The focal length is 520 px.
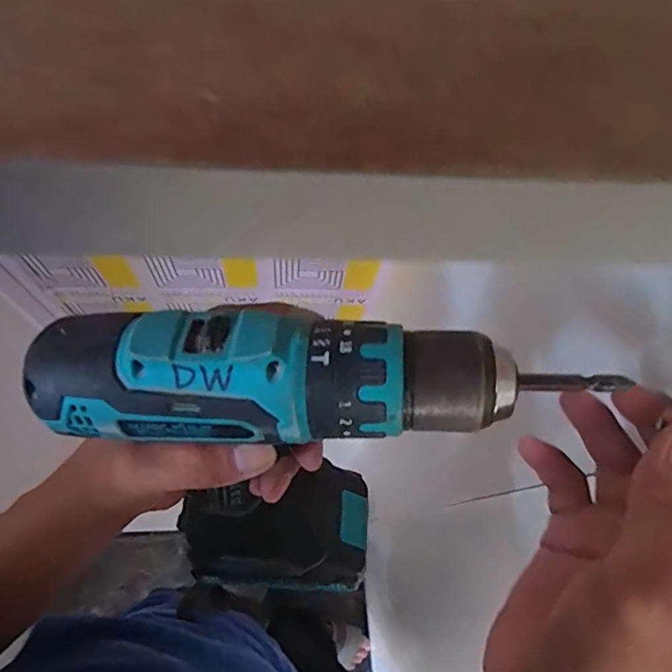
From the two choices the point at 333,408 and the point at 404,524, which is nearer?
the point at 333,408

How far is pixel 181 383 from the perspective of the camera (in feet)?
0.62

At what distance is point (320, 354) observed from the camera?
0.19 m

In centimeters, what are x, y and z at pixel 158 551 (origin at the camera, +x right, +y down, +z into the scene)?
(-43.7, 53.2, 128.2)

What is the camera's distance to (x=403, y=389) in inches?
7.32

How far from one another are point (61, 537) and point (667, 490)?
281 millimetres

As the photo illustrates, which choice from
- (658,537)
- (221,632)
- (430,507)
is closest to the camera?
(658,537)

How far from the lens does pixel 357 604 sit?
1.21m

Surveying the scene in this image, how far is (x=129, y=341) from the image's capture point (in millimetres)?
193

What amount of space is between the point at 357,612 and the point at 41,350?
1197mm

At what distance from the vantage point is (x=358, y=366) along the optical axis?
0.612 ft

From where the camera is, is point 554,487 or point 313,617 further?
point 313,617

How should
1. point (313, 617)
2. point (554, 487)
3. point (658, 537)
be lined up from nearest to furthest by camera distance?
1. point (658, 537)
2. point (554, 487)
3. point (313, 617)

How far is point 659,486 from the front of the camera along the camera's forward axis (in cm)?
18.6

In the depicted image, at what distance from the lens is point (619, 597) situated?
175 mm

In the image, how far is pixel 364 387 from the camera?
0.609 ft

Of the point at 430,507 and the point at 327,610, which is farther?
the point at 327,610

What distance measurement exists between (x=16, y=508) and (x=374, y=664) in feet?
3.76

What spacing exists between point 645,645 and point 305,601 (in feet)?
3.83

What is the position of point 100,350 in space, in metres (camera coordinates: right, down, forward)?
(-0.089, 0.005, 0.195)

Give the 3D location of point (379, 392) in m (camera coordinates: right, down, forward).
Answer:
(0.016, 0.020, 0.185)

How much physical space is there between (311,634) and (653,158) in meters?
1.13

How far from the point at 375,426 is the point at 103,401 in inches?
4.01
